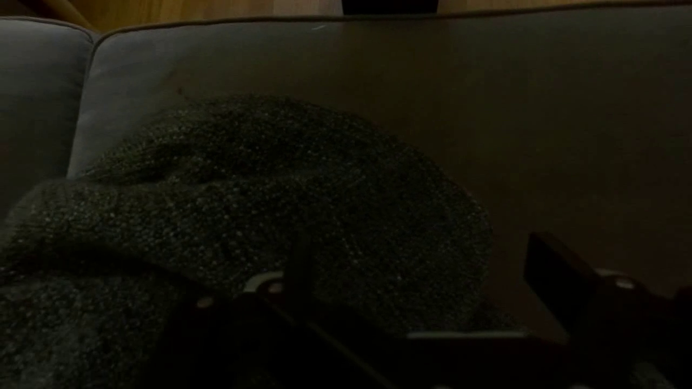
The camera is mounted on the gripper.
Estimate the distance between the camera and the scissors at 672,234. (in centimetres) Not in frame
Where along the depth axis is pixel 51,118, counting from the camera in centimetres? 43.0 centimeters
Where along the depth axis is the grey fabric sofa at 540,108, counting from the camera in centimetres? 34.2 centimeters
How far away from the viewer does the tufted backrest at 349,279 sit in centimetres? Not in view
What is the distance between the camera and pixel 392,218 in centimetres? 21.1 centimeters
